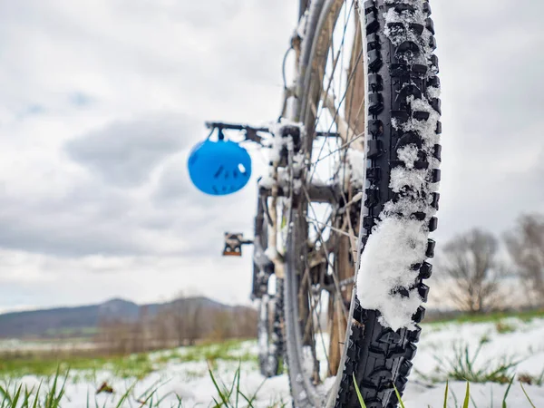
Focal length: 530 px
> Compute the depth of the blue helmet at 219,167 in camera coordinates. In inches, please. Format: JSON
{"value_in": 64.1}
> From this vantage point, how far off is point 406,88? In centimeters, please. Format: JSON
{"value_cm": 90.8}
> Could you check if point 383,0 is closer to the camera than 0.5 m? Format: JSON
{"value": false}
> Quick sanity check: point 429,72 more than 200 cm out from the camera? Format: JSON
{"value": false}
